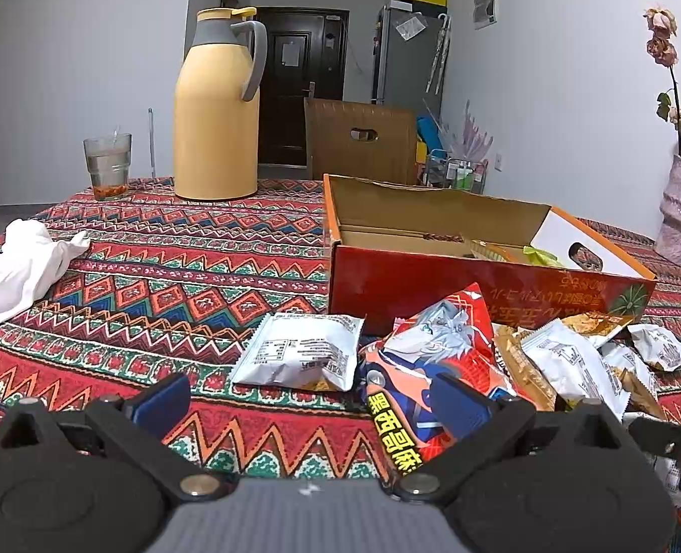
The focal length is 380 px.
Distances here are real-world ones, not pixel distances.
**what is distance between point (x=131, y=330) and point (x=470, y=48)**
About 273.4 centimetres.

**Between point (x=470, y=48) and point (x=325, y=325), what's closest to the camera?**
Point (x=325, y=325).

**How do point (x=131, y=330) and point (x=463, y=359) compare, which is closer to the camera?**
Point (x=463, y=359).

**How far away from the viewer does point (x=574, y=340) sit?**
About 19.7 centimetres.

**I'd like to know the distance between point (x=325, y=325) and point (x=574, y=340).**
About 15.8 centimetres.

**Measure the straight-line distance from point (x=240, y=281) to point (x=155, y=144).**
About 267.7 centimetres.

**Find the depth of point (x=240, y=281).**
About 33.0 centimetres.

